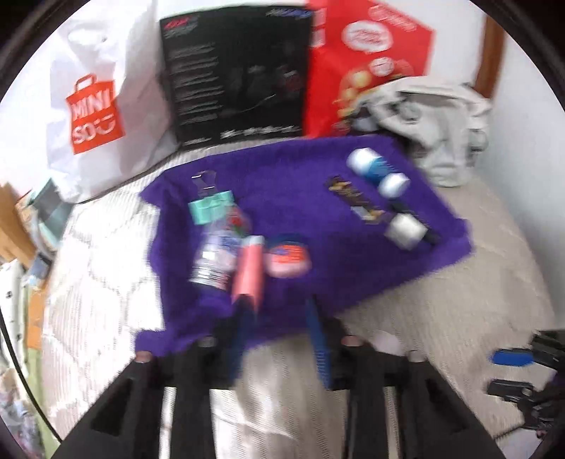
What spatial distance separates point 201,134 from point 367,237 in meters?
0.289

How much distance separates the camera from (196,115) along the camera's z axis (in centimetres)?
27.0

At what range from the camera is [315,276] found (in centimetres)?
19.8

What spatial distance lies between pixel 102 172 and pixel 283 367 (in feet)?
1.113

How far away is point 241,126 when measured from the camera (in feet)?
1.005

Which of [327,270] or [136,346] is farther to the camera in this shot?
[327,270]

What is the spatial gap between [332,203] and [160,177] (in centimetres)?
20.8

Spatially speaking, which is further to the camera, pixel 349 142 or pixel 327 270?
pixel 349 142

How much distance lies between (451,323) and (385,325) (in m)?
0.089

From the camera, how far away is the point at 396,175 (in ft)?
0.767

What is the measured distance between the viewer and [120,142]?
0.677 feet

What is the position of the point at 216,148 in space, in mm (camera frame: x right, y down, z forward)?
(-102, -158, 321)

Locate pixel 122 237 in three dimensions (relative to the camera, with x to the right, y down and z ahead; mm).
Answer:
(-199, -9, 223)

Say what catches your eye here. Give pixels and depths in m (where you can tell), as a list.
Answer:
- pink pen-shaped tube [249,270]: 0.180 m
- small round pink tin [288,260]: 0.185 m
- clear candy bottle [217,254]

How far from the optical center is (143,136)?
236 millimetres

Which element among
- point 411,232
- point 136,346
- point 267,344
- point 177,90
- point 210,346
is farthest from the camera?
point 177,90

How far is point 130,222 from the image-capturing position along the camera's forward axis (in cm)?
23.6

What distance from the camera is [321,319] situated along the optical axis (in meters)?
0.093
